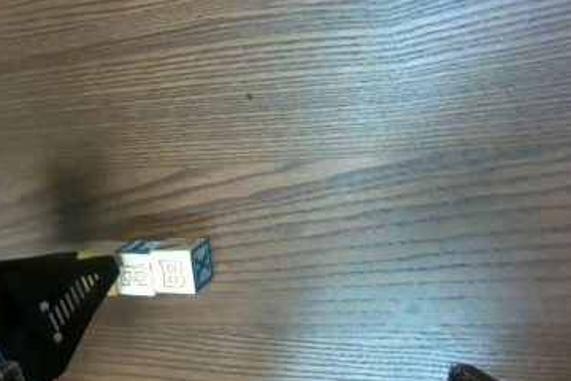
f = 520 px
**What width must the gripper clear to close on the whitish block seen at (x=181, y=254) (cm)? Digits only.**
4.1

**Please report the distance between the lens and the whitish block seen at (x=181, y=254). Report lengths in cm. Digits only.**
33.1

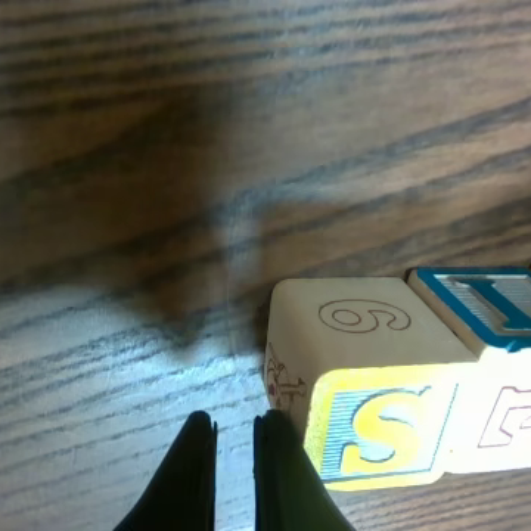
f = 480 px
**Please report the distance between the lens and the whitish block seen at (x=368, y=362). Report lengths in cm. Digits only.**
7.9

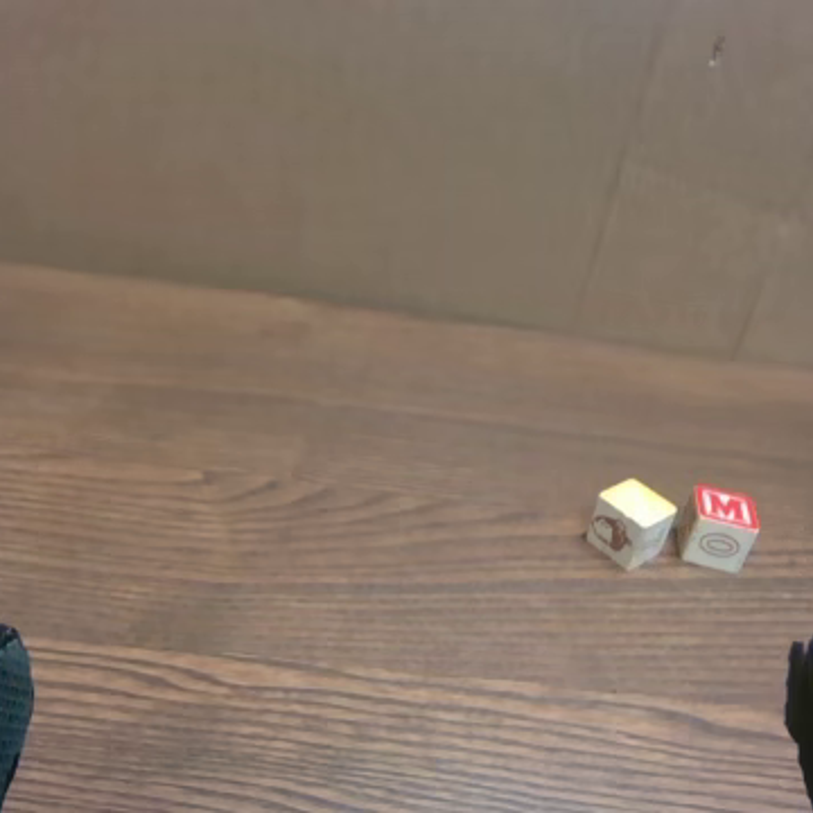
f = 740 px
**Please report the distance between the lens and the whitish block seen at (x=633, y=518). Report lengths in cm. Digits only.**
36.2

